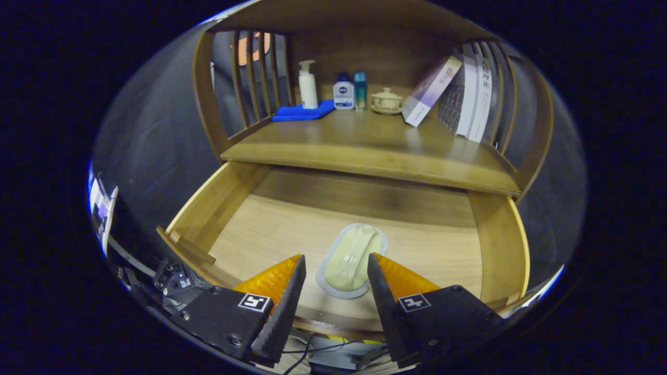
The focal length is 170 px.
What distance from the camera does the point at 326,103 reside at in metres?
0.43

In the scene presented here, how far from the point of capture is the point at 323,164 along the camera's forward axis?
8.38 inches

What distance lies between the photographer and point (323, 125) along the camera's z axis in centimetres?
33.0

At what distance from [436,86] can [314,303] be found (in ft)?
1.57

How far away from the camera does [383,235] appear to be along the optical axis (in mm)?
249

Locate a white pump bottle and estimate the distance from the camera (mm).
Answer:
(307,86), 363 mm

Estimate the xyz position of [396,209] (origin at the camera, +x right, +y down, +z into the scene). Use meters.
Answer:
(0.105, 0.040, 0.291)

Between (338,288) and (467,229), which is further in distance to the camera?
(467,229)

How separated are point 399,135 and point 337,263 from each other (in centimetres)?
26.0

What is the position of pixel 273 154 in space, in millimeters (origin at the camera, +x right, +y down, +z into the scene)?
(-100, -63, 241)

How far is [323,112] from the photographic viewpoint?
1.262 feet

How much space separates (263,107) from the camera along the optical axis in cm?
37.2

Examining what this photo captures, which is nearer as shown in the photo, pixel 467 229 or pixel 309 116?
pixel 467 229

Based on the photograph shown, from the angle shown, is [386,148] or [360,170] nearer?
[360,170]

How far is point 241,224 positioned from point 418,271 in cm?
32.2

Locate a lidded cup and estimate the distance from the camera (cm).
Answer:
[386,100], 34.8 cm

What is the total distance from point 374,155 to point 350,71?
1.218 ft

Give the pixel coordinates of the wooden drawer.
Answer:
(500, 245)

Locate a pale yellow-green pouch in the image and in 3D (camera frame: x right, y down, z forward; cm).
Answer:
(351, 260), at (1.8, 10.3, 19.7)

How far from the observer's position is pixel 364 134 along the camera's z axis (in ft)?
0.92

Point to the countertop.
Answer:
[364,142]

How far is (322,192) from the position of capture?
0.34 metres

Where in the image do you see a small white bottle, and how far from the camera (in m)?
(343, 93), 0.396 m
